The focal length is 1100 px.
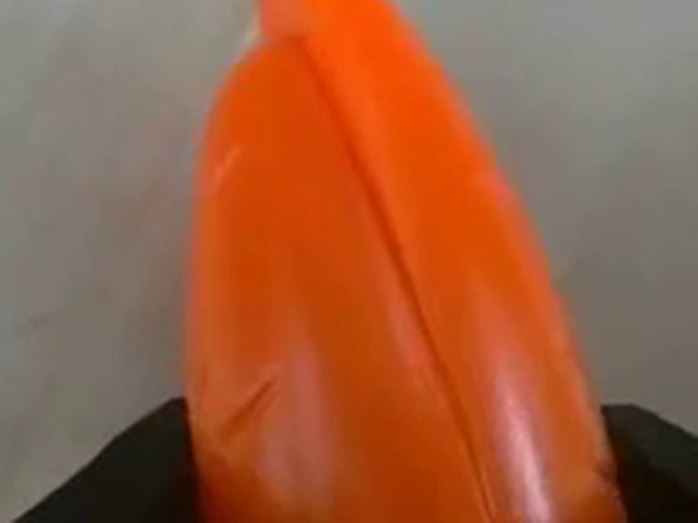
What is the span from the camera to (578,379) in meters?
0.088

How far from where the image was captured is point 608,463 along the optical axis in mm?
88

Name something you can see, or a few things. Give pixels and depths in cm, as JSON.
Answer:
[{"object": "orange carrot", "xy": [386, 366], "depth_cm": 8.1}]

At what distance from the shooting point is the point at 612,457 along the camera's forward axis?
93mm

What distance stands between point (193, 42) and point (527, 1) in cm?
3.7

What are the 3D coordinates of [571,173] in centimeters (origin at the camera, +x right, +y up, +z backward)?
(2.4, 1.0, -12.1)

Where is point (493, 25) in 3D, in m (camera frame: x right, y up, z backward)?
(0.016, 0.026, -0.121)

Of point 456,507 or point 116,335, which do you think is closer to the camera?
point 456,507

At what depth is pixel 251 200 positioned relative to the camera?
89 mm

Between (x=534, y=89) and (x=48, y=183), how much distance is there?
0.053m

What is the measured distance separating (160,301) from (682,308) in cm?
5.7

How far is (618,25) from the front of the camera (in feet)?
0.401

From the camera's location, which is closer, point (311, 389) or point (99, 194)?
point (311, 389)

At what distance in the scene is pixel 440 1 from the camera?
0.395 ft

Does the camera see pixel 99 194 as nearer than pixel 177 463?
No

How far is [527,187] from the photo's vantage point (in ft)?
0.393

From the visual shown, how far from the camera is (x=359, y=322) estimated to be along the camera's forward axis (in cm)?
8.2
